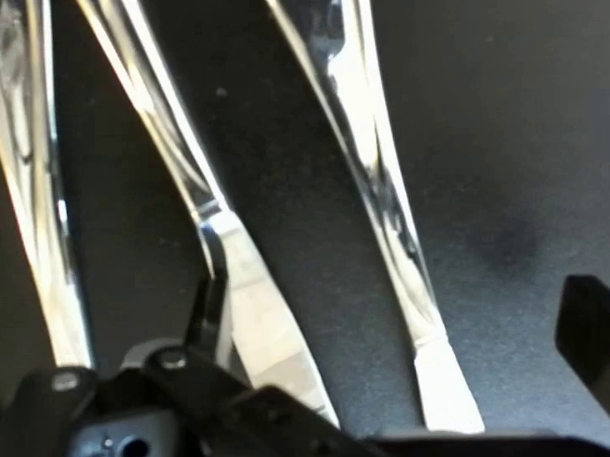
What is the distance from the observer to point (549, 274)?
175 mm

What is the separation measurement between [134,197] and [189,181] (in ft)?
0.048

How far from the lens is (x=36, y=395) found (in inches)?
3.95

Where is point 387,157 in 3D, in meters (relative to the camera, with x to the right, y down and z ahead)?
(0.021, -0.018, 0.156)

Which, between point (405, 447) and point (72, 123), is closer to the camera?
point (405, 447)

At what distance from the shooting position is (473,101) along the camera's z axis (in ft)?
0.503

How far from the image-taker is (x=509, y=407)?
0.632ft

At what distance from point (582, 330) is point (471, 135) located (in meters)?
0.055

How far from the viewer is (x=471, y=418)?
192 millimetres

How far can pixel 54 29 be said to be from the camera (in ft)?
0.447

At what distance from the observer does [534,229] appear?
0.554 feet

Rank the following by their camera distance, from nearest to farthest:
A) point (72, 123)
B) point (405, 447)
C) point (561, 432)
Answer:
1. point (405, 447)
2. point (72, 123)
3. point (561, 432)

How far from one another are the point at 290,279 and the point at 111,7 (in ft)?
0.264

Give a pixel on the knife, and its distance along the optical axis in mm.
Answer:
(386, 191), 160 mm

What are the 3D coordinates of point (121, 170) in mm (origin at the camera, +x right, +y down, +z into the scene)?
(-45, -14, 150)

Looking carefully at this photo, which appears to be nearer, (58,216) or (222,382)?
(222,382)

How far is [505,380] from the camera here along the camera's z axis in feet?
0.617

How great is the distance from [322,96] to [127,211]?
5.7 cm
